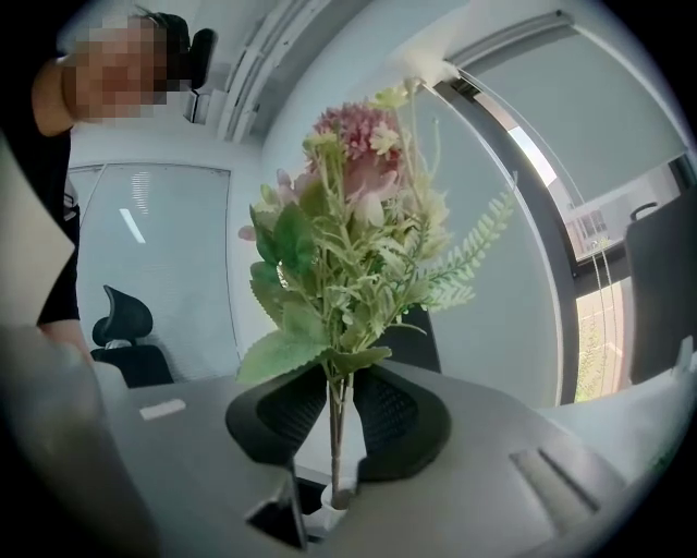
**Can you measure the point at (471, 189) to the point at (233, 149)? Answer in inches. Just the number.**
75.6

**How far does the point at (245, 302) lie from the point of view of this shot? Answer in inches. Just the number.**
38.5

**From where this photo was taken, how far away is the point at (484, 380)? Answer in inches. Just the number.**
12.4

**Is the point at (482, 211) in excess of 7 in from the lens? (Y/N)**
Y.

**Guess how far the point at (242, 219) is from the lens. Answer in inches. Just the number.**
43.4

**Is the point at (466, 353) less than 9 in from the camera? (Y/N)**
N.

